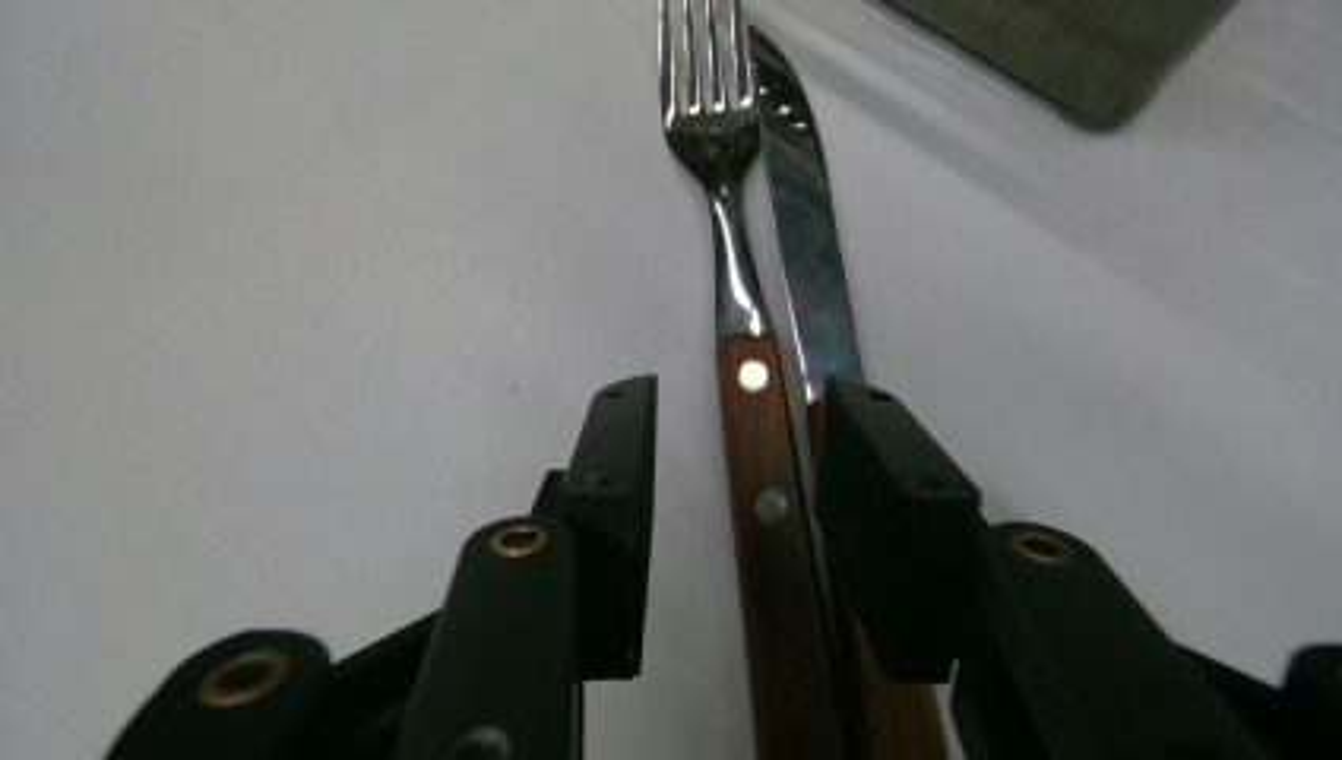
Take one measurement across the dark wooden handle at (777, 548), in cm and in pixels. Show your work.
Real size ≈ 1.3 cm
Endpoints: (737, 554), (812, 543)
Apparent size = √((812 - 737)² + (554 - 543)²) = 76 px
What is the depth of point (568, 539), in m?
0.069
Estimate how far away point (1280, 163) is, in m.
0.166
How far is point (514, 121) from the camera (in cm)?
17.4
